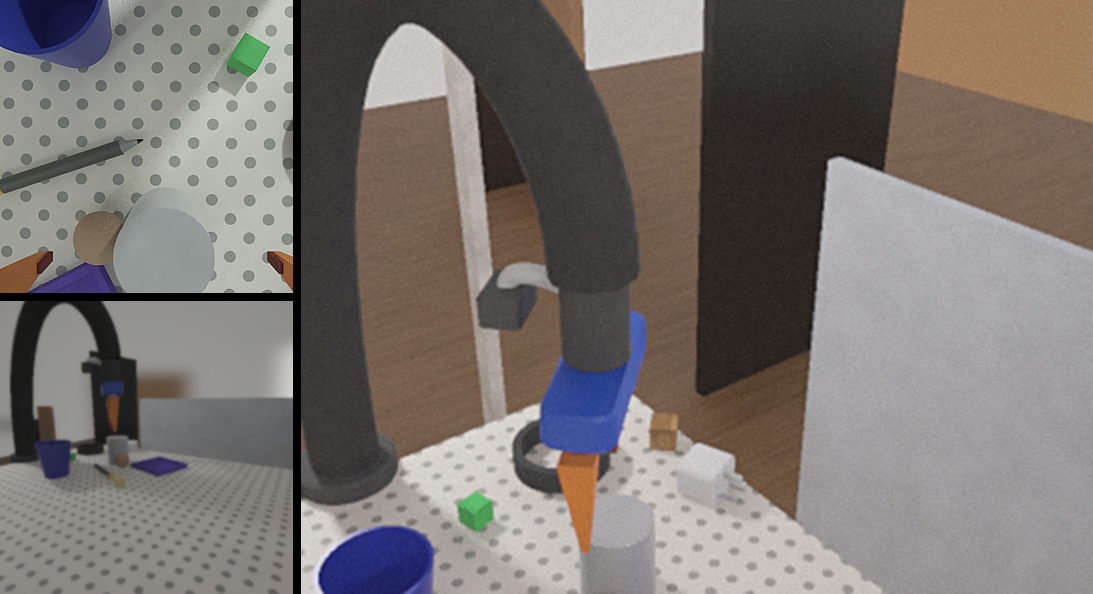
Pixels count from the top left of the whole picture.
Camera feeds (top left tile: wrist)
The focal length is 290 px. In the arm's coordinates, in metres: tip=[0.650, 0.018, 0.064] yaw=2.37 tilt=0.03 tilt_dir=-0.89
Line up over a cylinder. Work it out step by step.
Cylinder: at (164, 246)
Going straight down, the gripper lands at: (161, 240)
Gap right in the picture ≈ 0.003 m
Gap up in the picture ≈ -0.003 m
Picture right, in the arm's axes = (cos(yaw), sin(yaw)) = (cos(2.37), sin(2.37)) = (-0.717, 0.697)
Picture up, in the arm's axes = (-sin(yaw), cos(yaw)) = (-0.697, -0.717)
Move = gap right · picture right + gap up · picture up = 0.003 · (-0.717, 0.697) + (-0.003) · (-0.697, -0.717) = (0.000, 0.004) m
Goal = tip + move = (0.650, 0.018) + (0.000, 0.004) = (0.650, 0.022) m
Distance to move = √(0.000² + 0.004²) = 0.004 m
Lined up before the move (within 0.02 m)? 0.004 < 0.02, so yes
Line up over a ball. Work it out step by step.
Ball: at (96, 237)
Going straight down, the gripper lands at: (161, 240)
Gap right in the picture ≈ -0.046 m
Gap up in the picture ≈ -0.010 m
Picture right, in the arm's axes = (cos(yaw), sin(yaw)) = (cos(2.37), sin(2.37)) = (-0.717, 0.697)
Picture up, in the arm's axes = (-sin(yaw), cos(yaw)) = (-0.697, -0.717)
Move = gap right · picture right + gap up · picture up = -0.046 · (-0.717, 0.697) + (-0.010) · (-0.697, -0.717) = (0.040, -0.025) m
Goal = tip + move = (0.650, 0.018) + (0.040, -0.025) = (0.690, -0.007) m
Distance to move = √(0.040² + (-0.025)²) = 0.047 m
Lined up before the move (within 0.02 m)? 0.047 ≥ 0.02, so no
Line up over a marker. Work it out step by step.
Marker: at (59, 167)
Going straight down, the gripper lands at: (161, 240)
Gap right in the picture ≈ -0.083 m
Gap up in the picture ≈ 0.037 m
Picture right, in the arm's axes = (cos(yaw), sin(yaw)) = (cos(2.37), sin(2.37)) = (-0.717, 0.697)
Picture up, in the arm's axes = (-sin(yaw), cos(yaw)) = (-0.697, -0.717)
Move = gap right · picture right + gap up · picture up = -0.083 · (-0.717, 0.697) + 0.037 · (-0.697, -0.717) = (0.034, -0.084) m
Goal = tip + move = (0.650, 0.018) + (0.034, -0.084) = (0.684, -0.066) m
Distance to move = √(0.034² + (-0.084)²) = 0.091 m
Lined up before the move (within 0.02 m)? 0.091 ≥ 0.02, so no
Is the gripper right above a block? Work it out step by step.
Block: at (248, 55)
Going straight down, the gripper lands at: (161, 240)
Gap right in the picture ≈ 0.065 m
Gap up in the picture ≈ 0.124 m
Picture right, in the arm's axes = (cos(yaw), sin(yaw)) = (cos(2.37), sin(2.37)) = (-0.717, 0.697)
Picture up, in the arm's axes = (-sin(yaw), cos(yaw)) = (-0.697, -0.717)
Move = gap right · picture right + gap up · picture up = 0.065 · (-0.717, 0.697) + 0.124 · (-0.697, -0.717) = (-0.133, -0.044) m
Goal = tip + move = (0.650, 0.018) + (-0.133, -0.044) = (0.517, -0.026) m
Distance to move = √((-0.133)² + (-0.044)²) = 0.140 m
Lined up (within 0.02 m)? 0.140 ≥ 0.02, so no
